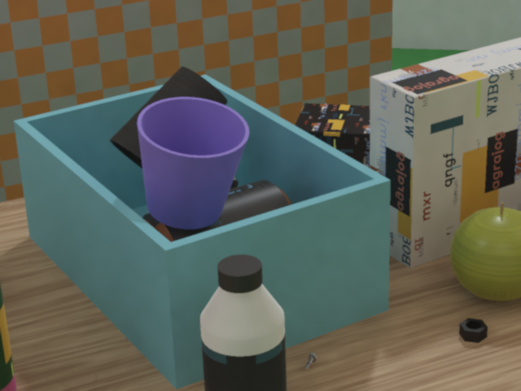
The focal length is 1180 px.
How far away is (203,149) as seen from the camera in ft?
3.222

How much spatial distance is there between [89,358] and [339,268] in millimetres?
211

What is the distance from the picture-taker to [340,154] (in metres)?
0.981

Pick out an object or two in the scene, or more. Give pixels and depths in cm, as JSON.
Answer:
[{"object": "nut", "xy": [473, 330], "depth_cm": 93.5}, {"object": "cup", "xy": [184, 177], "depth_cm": 91.0}]

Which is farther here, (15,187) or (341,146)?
(15,187)

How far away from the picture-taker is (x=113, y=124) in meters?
1.120

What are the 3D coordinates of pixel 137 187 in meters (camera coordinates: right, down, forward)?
(-0.121, -0.008, 1.160)

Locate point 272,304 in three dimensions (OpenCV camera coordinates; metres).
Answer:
(0.008, 0.074, 0.801)

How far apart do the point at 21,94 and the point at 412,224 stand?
1.894 ft

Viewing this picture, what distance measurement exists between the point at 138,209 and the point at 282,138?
19.4 cm

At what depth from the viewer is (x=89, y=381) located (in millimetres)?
908

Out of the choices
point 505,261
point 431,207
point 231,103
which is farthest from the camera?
point 231,103

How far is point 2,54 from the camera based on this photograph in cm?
137.2

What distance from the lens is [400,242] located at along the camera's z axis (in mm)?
1049

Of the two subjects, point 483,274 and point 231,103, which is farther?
point 231,103

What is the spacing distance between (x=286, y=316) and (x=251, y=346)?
14.1 centimetres

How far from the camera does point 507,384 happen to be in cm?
88.6

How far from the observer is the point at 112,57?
1430 millimetres
